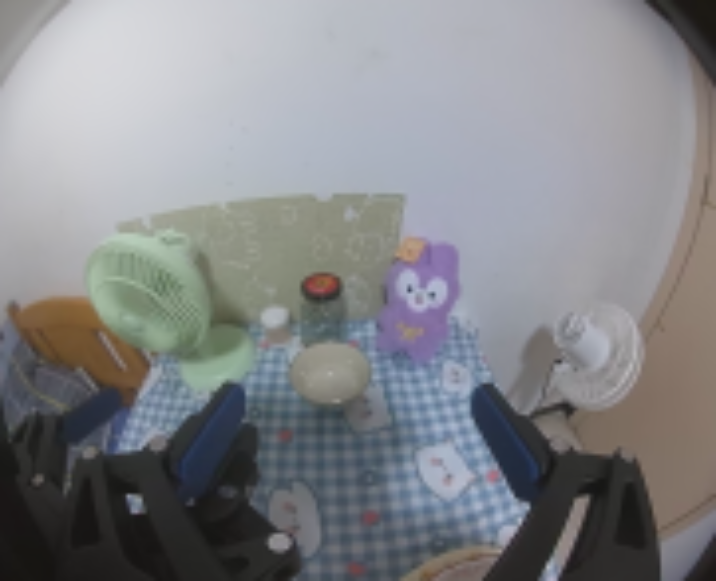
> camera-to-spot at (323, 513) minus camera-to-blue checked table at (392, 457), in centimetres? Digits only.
-7.2
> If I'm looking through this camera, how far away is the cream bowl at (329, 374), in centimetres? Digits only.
44.7
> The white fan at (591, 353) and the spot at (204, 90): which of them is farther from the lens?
white fan at (591, 353)
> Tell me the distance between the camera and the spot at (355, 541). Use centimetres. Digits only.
24.9
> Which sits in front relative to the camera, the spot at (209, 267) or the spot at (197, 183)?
spot at (197, 183)
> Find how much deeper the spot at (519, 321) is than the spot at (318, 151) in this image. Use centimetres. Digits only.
25.4
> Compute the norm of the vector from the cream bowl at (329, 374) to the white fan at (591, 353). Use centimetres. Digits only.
59.0
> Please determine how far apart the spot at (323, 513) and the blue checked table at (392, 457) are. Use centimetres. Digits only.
13.0
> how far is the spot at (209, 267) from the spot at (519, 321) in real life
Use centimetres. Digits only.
75.4
